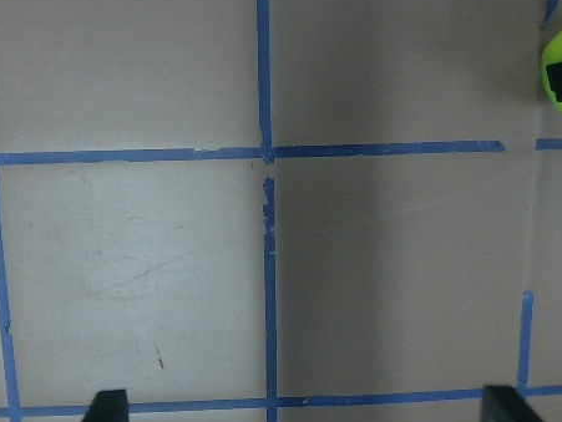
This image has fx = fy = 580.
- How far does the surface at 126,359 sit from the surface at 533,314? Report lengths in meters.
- Approximately 0.38 m.
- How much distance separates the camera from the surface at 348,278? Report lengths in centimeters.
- That's 53 cm.
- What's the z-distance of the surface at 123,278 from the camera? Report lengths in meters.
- The camera is 0.52 m from the surface at 123,278.
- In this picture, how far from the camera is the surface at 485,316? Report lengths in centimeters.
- It's about 55 cm away.
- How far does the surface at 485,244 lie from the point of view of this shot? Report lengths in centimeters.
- It's 54 cm away.
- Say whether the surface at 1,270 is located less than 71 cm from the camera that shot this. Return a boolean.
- True
